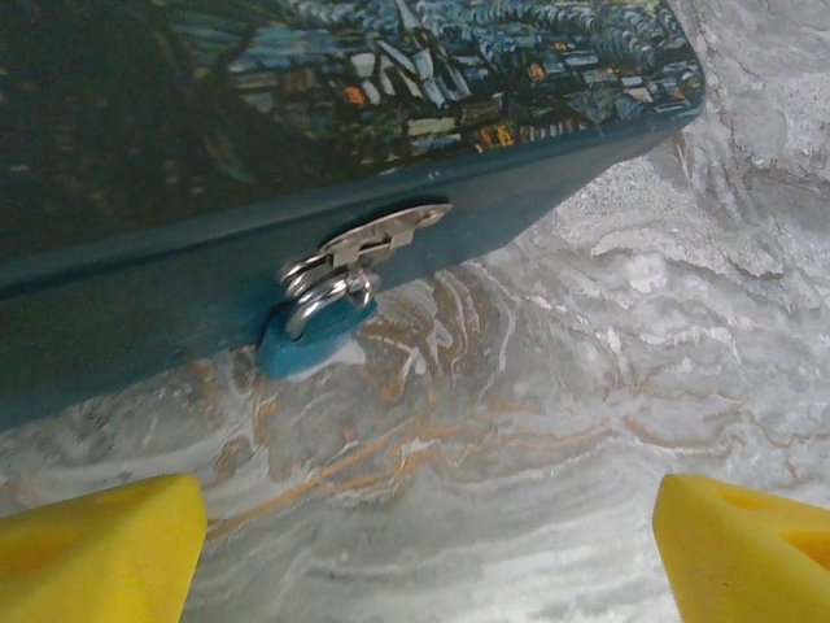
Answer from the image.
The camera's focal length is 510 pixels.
> To remove the part of the blue starry-night box at pixel (156, 318) from the shot by discarding one half, left or right, which half goes?
left
> Scanning the photo bottom row first and moving up, which gets encountered earlier, the small teal-bodied padlock at pixel (306, 340) or the metal hasp at pixel (376, 236)?
the small teal-bodied padlock
> Suppose the picture is rotated 270 degrees clockwise. Is the blue starry-night box at pixel (156, 318) then in the top or bottom half?
bottom
> In top-left-origin pixel coordinates, would checking whether the y of the small teal-bodied padlock at pixel (306, 340) exceeds the y of the metal hasp at pixel (376, 236) return true?
yes
